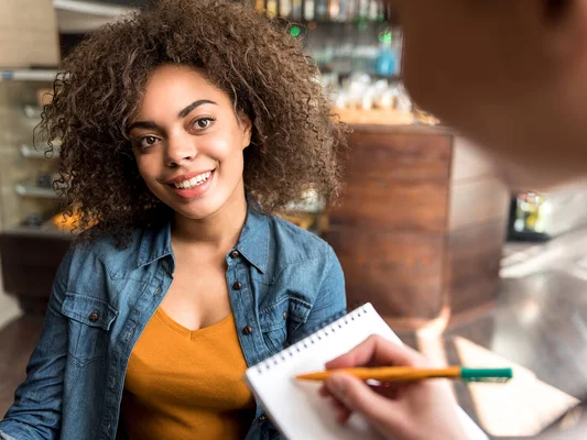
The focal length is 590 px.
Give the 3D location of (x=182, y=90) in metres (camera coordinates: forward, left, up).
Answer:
(1.13, 0.21, 0.25)

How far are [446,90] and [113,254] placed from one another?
1.05 metres

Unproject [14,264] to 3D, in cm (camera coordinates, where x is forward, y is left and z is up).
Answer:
(339, 161, -26)

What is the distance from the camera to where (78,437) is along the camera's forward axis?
1.20 m

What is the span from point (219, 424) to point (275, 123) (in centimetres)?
65

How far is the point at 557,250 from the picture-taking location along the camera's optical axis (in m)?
4.75

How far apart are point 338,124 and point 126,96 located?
60cm

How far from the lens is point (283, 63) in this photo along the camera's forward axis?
128 cm

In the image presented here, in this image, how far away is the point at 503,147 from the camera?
1.14 feet

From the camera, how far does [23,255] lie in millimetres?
3376

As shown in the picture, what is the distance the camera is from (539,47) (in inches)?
12.0

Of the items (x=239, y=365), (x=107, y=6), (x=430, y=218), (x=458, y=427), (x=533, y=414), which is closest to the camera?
(x=458, y=427)

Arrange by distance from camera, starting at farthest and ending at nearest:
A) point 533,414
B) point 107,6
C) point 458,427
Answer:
point 107,6, point 533,414, point 458,427

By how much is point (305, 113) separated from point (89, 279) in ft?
1.97

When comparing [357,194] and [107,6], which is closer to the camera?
[357,194]

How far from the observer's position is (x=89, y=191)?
134 centimetres

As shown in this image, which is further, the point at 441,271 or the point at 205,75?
the point at 441,271

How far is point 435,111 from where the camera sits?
1.20 ft

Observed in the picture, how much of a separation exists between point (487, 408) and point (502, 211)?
50.8 inches

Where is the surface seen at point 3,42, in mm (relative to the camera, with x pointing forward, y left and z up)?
(3283, 1626, 998)

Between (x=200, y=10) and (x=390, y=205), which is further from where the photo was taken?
(x=390, y=205)

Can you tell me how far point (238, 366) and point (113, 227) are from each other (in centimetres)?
45

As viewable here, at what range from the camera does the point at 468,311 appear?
3.49m
